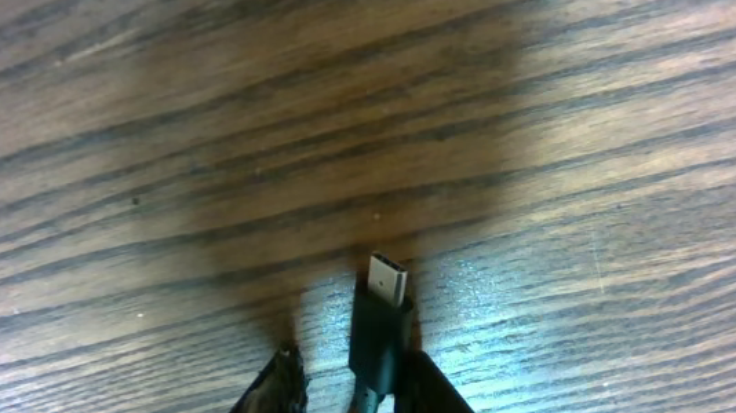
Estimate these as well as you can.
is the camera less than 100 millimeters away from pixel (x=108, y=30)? yes
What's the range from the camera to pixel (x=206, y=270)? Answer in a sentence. From the viewpoint of this photo, pixel (x=206, y=270) is 87 millimeters away.
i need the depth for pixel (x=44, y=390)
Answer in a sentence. The image puts pixel (x=44, y=390) at a depth of 99 millimeters.
